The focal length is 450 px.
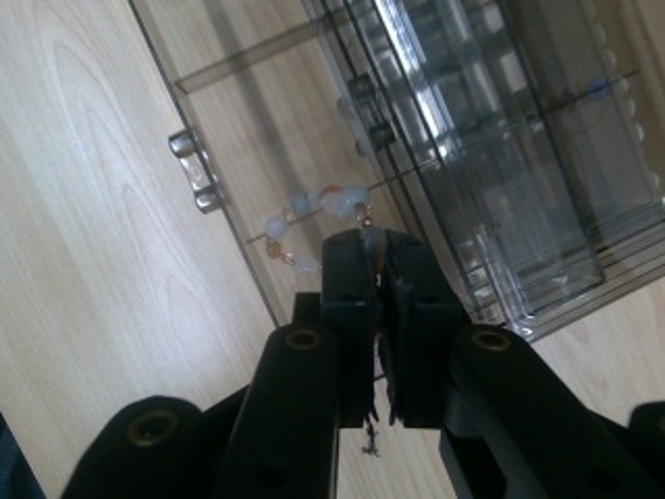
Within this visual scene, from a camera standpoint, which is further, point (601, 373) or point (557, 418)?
point (601, 373)

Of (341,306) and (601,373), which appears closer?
(341,306)

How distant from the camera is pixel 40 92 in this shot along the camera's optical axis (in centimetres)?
25.3

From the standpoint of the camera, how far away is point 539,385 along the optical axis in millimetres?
63

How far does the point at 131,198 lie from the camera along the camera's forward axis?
0.861 feet

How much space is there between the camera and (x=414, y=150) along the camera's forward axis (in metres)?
0.194

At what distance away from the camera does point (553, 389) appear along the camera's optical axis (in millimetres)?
62

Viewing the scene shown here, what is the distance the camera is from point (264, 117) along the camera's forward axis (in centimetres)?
26.3

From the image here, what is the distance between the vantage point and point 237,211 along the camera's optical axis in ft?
0.876

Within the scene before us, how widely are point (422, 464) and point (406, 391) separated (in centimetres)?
24.3

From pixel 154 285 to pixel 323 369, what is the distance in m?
0.225

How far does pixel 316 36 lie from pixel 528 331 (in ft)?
0.645

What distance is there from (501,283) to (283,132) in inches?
5.98

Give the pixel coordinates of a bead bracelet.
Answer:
[323, 213]

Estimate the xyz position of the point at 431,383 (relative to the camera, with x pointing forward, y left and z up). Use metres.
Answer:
(0.082, -0.018, -0.024)

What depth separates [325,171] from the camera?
0.269 metres

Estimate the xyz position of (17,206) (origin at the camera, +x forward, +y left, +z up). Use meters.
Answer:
(0.257, 0.182, 0.025)
